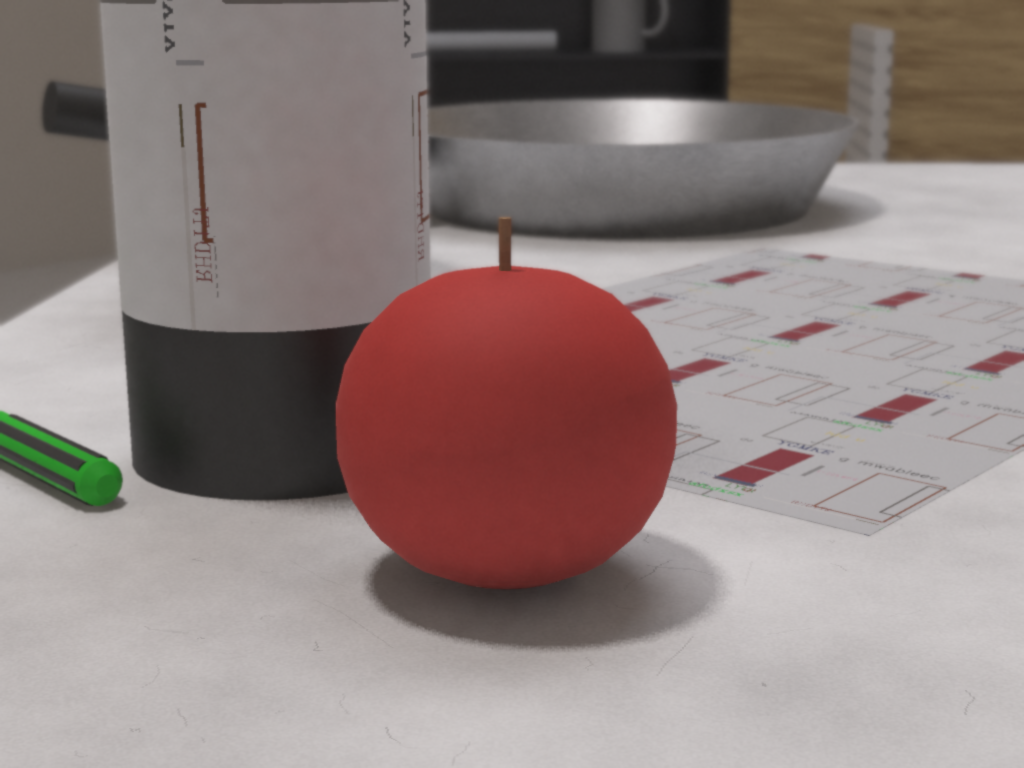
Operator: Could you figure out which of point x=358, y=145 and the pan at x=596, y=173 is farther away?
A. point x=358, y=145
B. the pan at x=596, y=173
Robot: B. the pan at x=596, y=173
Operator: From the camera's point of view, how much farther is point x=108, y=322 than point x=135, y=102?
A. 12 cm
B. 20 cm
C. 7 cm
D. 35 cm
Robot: B. 20 cm
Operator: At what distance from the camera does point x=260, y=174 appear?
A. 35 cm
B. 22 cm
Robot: A. 35 cm
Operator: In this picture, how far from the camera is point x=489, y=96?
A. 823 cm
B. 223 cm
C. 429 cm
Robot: B. 223 cm
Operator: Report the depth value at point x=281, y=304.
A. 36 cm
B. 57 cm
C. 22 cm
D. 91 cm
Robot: A. 36 cm
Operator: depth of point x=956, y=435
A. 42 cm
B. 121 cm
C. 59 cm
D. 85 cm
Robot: A. 42 cm
